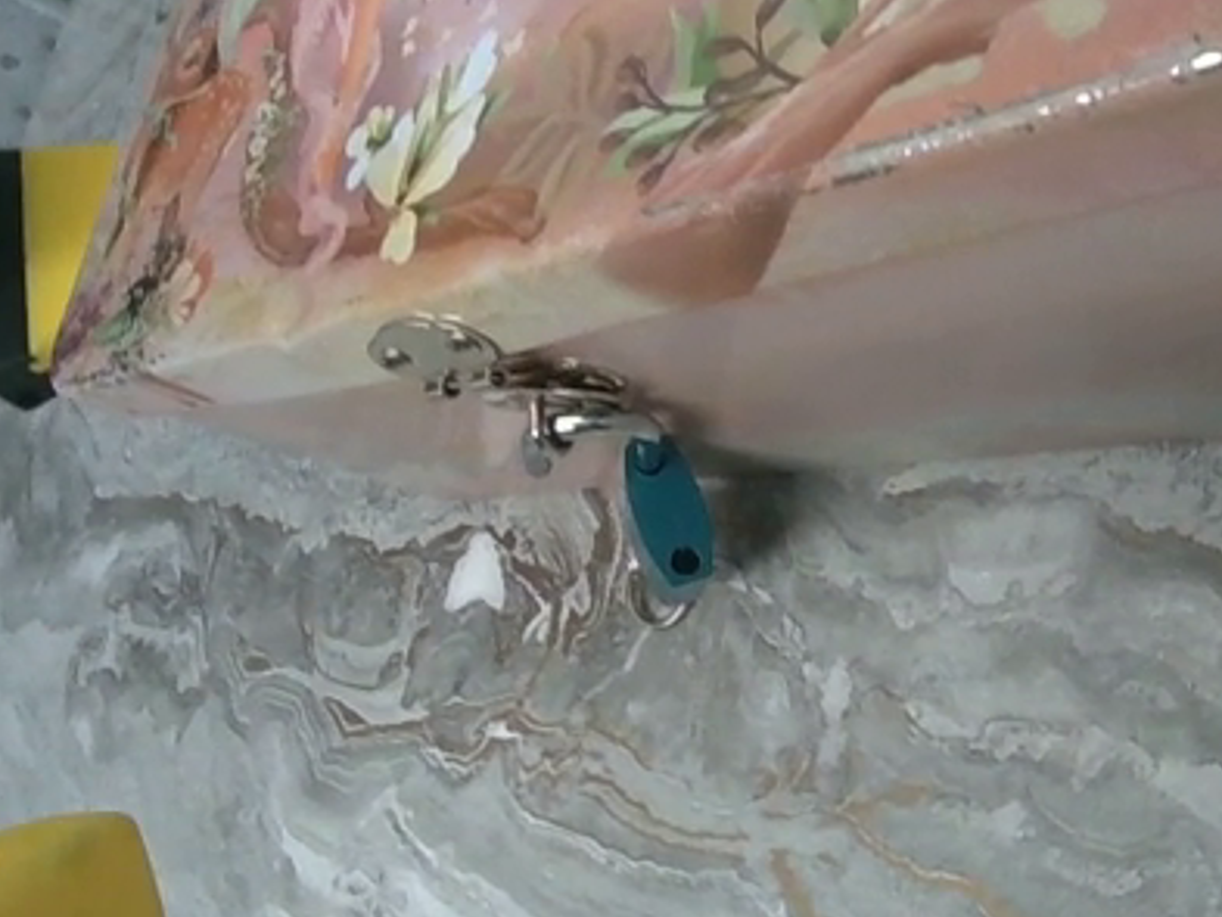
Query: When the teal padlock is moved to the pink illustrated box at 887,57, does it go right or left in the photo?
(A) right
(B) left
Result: (A)
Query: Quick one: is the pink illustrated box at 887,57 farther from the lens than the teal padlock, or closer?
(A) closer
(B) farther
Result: (A)
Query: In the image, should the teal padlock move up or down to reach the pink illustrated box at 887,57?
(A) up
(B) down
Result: (A)
